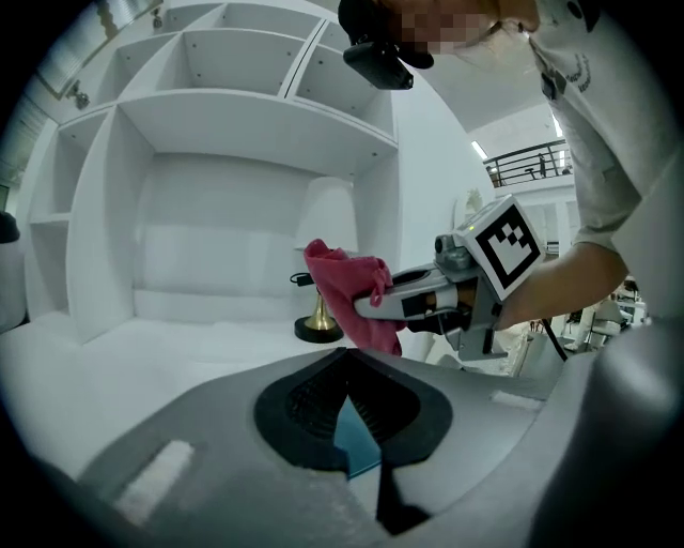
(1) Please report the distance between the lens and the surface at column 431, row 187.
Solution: about 29.4 inches
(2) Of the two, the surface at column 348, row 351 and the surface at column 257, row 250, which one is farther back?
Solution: the surface at column 257, row 250
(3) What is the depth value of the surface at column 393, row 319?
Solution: about 5.9 inches
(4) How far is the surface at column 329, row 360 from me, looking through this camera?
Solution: about 3.6 inches
